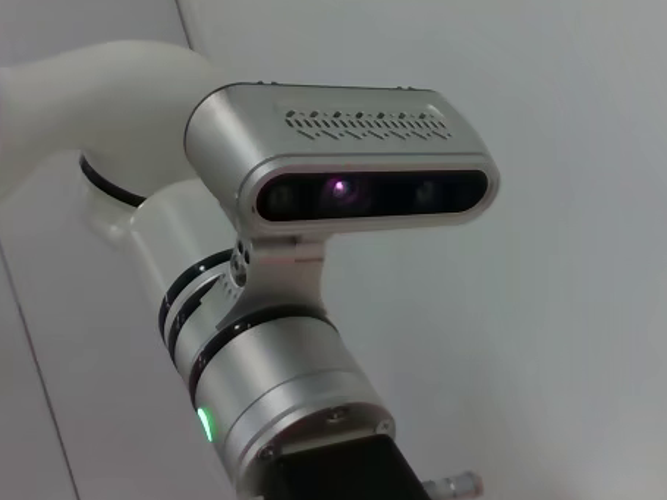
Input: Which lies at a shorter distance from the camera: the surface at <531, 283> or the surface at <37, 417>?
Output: The surface at <531, 283>.
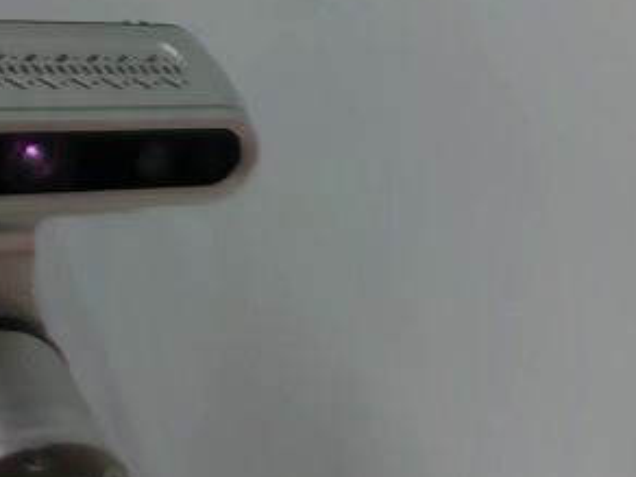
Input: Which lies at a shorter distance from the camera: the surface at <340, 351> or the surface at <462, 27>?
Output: The surface at <462, 27>.
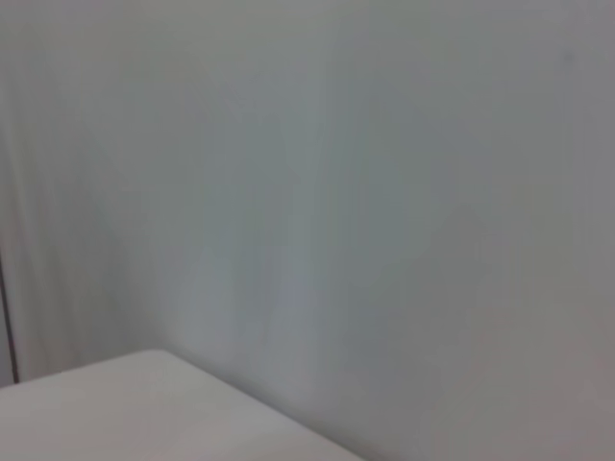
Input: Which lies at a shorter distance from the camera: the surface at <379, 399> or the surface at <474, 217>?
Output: The surface at <474, 217>.
